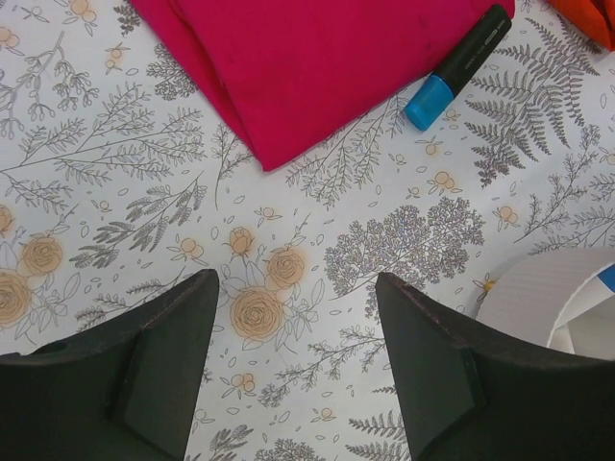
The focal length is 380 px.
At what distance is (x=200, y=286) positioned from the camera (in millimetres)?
126

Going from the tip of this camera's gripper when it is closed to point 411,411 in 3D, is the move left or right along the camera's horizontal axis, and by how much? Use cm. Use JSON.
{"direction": "right", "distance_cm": 3.3}

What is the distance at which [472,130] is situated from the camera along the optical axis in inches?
11.79

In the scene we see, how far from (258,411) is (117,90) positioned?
0.260 meters

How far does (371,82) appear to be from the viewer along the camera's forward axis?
272 mm

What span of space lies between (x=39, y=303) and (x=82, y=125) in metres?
0.132

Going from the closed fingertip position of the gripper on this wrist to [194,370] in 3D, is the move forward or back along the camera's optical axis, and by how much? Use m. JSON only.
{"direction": "back", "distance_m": 0.027}

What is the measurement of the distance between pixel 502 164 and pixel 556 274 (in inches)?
4.28

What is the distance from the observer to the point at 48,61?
272 millimetres

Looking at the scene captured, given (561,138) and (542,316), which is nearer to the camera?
(542,316)

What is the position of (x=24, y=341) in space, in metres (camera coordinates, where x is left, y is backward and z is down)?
(0.198, -0.267, 0.077)

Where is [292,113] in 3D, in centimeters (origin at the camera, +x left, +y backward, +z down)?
(0.5, -26.3, -8.4)

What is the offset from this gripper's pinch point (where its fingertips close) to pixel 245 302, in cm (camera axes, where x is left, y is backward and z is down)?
(3.9, -13.2, 3.3)

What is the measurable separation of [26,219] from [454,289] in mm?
324

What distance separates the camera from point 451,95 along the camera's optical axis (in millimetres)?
282

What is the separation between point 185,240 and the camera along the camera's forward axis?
0.278 metres

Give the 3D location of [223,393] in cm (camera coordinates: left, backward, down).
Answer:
(5.7, -27.9, 11.8)

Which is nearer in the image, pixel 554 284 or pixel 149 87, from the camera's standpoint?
pixel 554 284

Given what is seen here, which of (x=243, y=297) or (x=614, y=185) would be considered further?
(x=614, y=185)

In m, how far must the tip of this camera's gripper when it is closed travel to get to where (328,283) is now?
0.141

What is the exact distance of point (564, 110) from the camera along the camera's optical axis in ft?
1.007

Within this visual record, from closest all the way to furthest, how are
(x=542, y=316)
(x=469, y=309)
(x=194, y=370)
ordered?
(x=194, y=370), (x=542, y=316), (x=469, y=309)

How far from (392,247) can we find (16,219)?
277 mm

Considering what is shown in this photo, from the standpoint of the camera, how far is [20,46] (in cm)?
27.0

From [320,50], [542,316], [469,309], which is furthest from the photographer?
[469,309]

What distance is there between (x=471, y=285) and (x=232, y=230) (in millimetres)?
192

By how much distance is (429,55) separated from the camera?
0.278m
